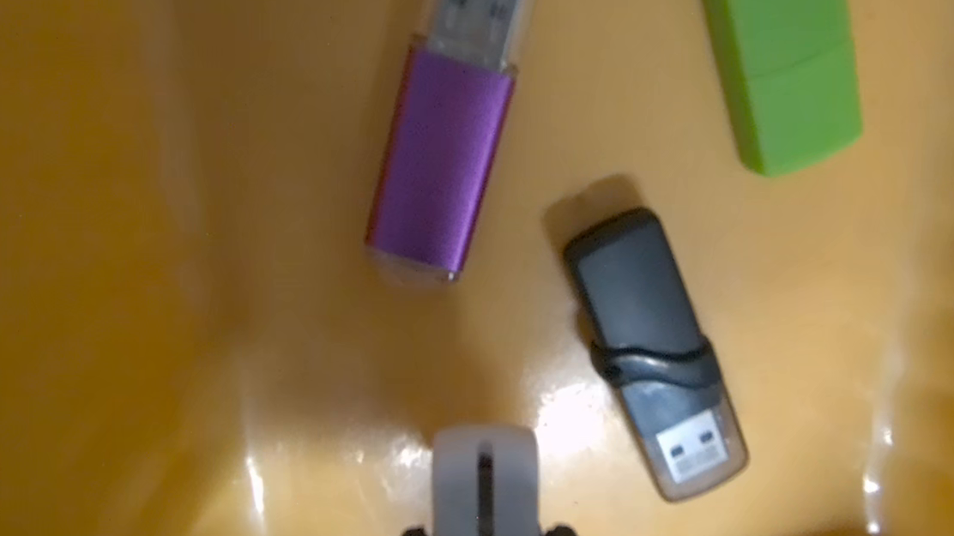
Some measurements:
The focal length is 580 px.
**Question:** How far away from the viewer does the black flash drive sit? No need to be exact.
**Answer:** Around 11 cm

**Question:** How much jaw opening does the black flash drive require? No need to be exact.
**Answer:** Around 2 cm

